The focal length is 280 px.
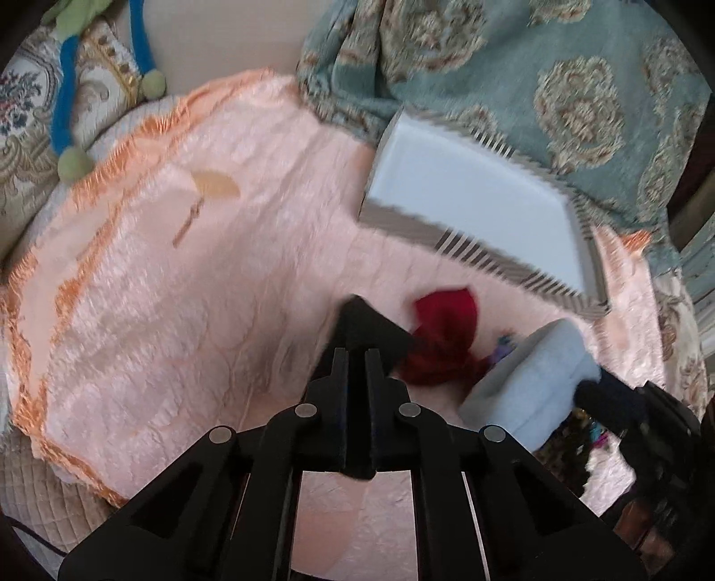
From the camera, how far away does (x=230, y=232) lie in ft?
0.744

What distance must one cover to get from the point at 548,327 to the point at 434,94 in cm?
39.3

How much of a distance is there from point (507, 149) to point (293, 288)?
1.220ft

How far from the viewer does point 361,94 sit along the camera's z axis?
0.335 metres

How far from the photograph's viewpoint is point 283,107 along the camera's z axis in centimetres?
33.0

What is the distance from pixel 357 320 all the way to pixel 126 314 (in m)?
0.189

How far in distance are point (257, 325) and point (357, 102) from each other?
34.6cm

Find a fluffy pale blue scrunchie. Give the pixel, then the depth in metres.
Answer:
(532,380), 0.104 metres

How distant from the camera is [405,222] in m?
0.231

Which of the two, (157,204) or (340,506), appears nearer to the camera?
(340,506)

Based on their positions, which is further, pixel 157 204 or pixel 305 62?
pixel 305 62

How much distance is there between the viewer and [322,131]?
1.037ft

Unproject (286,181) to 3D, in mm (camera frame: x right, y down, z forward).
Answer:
(-68, -112, 254)

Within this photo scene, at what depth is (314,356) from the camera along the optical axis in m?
0.186

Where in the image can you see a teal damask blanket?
[536,90]

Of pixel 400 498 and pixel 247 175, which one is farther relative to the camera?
pixel 247 175

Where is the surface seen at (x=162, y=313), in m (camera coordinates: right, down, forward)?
(-0.140, 0.015, 0.166)

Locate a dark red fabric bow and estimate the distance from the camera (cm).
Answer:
(440,340), 19.2 cm

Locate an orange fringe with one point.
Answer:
[68, 296]

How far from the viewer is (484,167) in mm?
339

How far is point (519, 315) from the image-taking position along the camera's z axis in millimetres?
242
